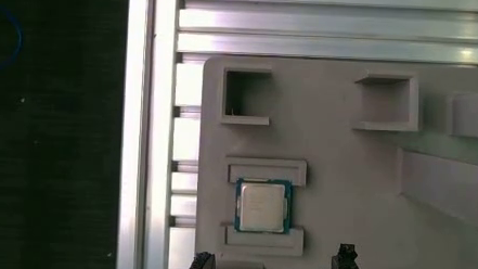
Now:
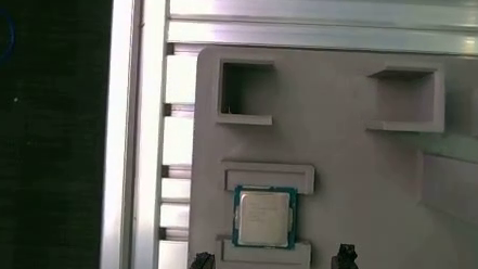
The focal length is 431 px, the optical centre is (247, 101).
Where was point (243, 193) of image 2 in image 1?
[244, 185]
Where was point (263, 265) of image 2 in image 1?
[262, 248]
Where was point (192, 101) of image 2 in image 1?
[198, 104]
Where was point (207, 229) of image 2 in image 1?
[212, 218]
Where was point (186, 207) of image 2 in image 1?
[194, 198]
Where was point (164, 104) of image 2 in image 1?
[174, 107]
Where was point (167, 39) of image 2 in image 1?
[176, 49]
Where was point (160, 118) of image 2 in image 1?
[171, 119]
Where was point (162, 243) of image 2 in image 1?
[172, 230]
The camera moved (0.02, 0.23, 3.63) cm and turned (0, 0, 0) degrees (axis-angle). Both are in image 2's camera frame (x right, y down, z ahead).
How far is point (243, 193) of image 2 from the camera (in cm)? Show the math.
Same point in image 1: (244, 185)
Lens distortion: small
Without the rotation = (244, 185) rotated by (0, 0, 0) degrees = (244, 185)
Parallax in y = 185 − 193 = -8 px, too small to triangulate
Depth by eye ≈ 25.8 cm
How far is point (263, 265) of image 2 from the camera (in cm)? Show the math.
Same point in image 1: (262, 248)
Lens distortion: small
Without the rotation = (262, 248) rotated by (0, 0, 0) degrees = (262, 248)
Parallax in y = 248 − 265 = -17 px
Pixels from centre = 248 − 101 = 147 px
Depth = (focal length × move down − pixels from centre × move ahead) ÷ parallax = (431 × 0.23 − 147 × 3.63) ÷ (-17) = (99.13 − 533.61) ÷ (-17) = -434.48 ÷ (-17) = 25.6 cm
